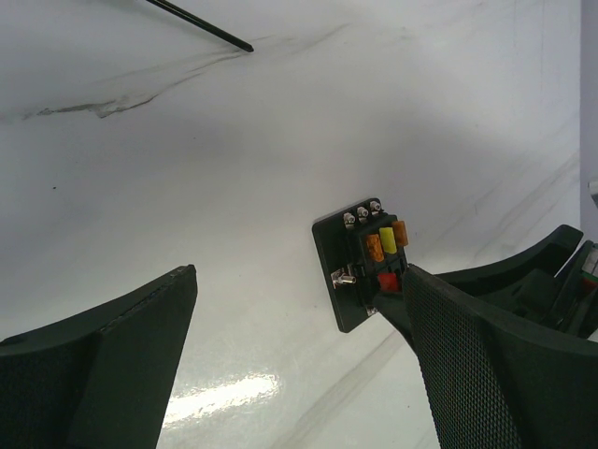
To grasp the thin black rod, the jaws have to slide left.
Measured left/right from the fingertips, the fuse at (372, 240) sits 6 centimeters right.
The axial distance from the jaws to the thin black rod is 14 centimeters.
